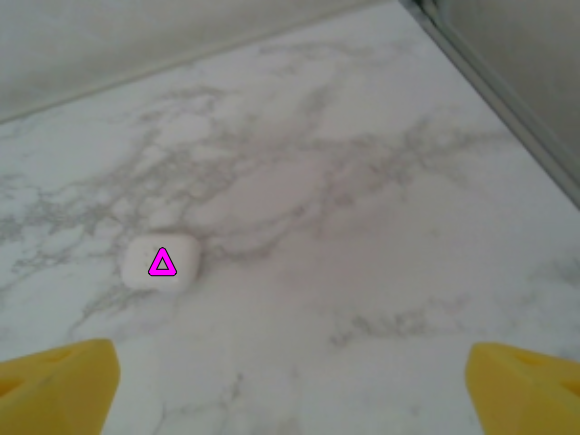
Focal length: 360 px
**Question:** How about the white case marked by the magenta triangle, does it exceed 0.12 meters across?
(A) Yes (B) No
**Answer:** B

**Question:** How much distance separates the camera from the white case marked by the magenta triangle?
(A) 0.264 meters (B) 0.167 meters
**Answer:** A

